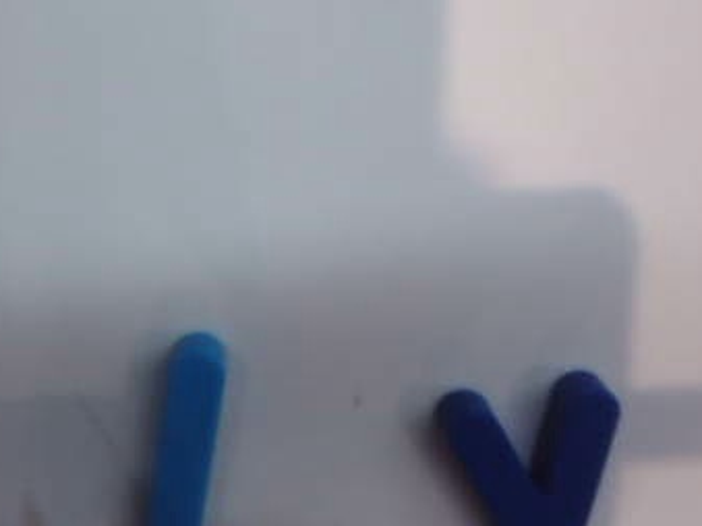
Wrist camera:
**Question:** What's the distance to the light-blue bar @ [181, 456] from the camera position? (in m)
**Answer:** Roughly 0.122 m

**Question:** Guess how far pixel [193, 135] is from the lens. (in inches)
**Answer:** Roughly 4.5 in

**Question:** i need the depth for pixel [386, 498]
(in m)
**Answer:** Roughly 0.133 m

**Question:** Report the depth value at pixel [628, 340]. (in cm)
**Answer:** Roughly 13.2 cm

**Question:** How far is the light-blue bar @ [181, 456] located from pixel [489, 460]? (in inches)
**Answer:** Roughly 1.6 in

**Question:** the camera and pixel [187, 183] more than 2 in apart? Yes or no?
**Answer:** Yes

